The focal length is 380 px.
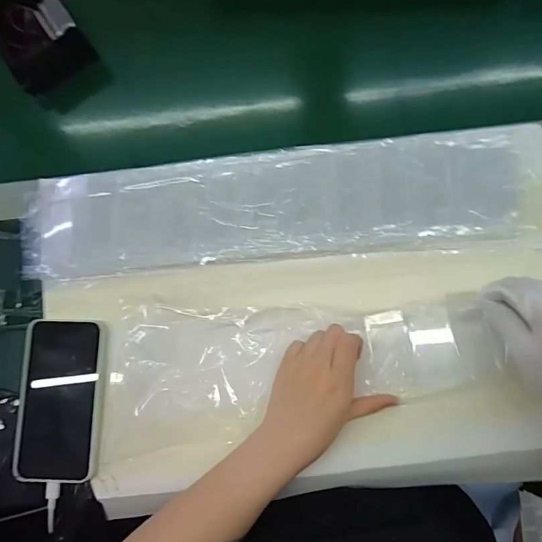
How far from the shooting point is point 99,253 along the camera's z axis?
0.413 meters

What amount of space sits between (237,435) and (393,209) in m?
0.275

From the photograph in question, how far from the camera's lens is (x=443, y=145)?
0.387m

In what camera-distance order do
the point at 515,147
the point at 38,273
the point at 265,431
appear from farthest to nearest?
the point at 38,273
the point at 515,147
the point at 265,431

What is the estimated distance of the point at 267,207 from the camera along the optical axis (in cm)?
39.8

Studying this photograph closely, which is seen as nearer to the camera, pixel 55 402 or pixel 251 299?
pixel 55 402

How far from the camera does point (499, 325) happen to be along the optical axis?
0.324 m

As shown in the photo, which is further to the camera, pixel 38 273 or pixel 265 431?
pixel 38 273

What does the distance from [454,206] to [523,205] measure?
0.070m

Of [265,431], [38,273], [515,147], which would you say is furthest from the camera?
[38,273]

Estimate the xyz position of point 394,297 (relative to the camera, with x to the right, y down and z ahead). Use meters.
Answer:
(0.154, 0.033, 0.458)

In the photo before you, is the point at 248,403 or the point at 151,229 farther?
the point at 151,229

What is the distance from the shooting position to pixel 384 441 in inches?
13.51

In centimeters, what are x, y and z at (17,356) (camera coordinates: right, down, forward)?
(-24.8, 8.9, 40.9)

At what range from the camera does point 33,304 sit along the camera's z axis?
0.436 metres

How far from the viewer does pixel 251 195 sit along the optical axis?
1.319 feet

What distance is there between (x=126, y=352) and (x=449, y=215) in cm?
34.0

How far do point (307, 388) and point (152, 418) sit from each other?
15.5cm

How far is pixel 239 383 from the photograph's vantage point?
0.371 metres

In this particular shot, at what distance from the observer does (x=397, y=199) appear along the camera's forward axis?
0.383 m

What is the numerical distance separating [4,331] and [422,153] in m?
0.460

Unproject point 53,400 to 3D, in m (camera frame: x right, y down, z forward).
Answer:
(-0.215, 0.132, 0.399)

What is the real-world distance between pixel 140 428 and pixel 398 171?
355 mm
